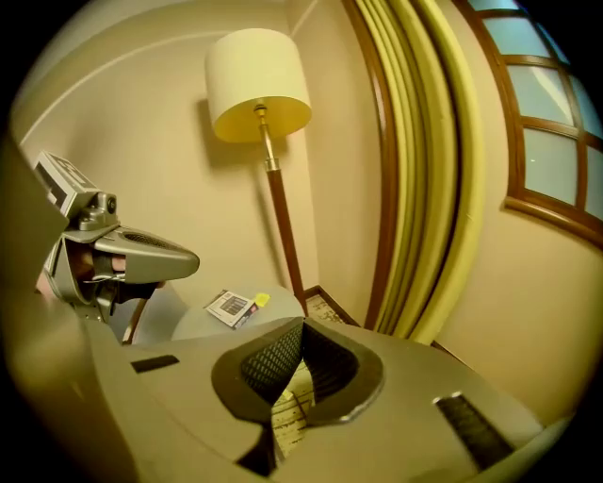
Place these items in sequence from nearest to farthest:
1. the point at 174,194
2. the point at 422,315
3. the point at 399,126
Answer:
the point at 399,126 → the point at 422,315 → the point at 174,194

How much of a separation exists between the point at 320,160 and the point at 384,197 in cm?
47.7

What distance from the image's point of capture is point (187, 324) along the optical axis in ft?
1.368

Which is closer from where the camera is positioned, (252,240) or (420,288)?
(420,288)

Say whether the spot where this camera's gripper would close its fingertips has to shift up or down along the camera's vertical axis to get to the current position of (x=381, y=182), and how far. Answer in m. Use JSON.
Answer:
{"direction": "up", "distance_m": 0.272}

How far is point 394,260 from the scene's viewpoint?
531 mm

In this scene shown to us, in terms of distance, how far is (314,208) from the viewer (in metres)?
0.995

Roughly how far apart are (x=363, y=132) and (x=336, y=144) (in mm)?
174

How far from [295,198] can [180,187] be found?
705 mm

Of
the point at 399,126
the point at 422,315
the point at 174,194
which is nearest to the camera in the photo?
the point at 399,126

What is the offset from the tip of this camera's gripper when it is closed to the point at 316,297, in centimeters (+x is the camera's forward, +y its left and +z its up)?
(114.3, -13.9, -44.2)

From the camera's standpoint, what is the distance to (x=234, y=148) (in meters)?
0.675

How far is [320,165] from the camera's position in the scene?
30.39 inches

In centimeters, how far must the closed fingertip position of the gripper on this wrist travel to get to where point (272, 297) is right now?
48.2

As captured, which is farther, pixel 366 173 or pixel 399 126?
pixel 366 173

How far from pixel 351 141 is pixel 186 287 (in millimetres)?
1259

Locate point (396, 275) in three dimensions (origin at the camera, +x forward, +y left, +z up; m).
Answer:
(0.555, -0.418, -0.143)

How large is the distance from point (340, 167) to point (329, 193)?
177 millimetres

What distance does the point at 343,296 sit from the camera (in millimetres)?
938

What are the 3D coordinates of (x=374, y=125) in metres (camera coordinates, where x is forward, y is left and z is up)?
(0.398, -0.266, 0.429)

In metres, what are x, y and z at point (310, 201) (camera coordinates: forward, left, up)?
(0.993, -0.063, 0.302)

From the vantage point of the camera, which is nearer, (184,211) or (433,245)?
(433,245)

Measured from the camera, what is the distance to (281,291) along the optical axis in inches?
22.73

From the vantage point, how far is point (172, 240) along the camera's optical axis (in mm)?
669

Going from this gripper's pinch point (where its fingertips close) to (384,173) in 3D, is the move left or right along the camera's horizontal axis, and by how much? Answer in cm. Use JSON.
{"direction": "right", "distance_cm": 29.6}

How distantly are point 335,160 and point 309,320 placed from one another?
2.447 ft

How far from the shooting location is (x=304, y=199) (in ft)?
3.188
